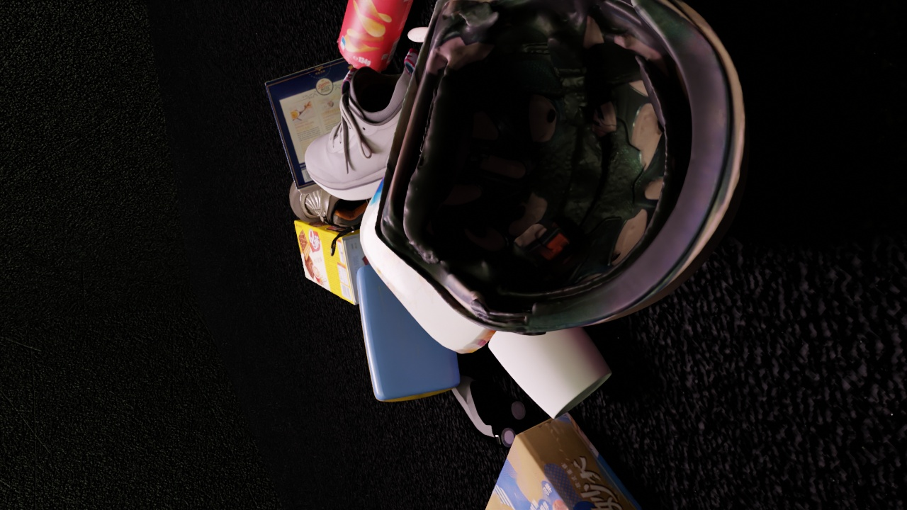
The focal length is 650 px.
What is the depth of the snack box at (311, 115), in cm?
82.1
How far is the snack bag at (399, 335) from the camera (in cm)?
81.0
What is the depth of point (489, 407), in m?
0.750
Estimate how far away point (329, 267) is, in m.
1.044
